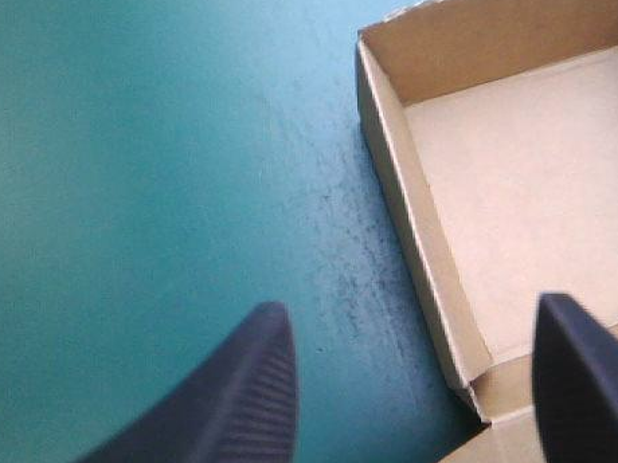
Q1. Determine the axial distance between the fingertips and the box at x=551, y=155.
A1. 319 millimetres

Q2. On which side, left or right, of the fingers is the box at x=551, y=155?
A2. right

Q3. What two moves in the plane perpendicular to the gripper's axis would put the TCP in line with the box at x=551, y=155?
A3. 98 millimetres right, 75 millimetres down

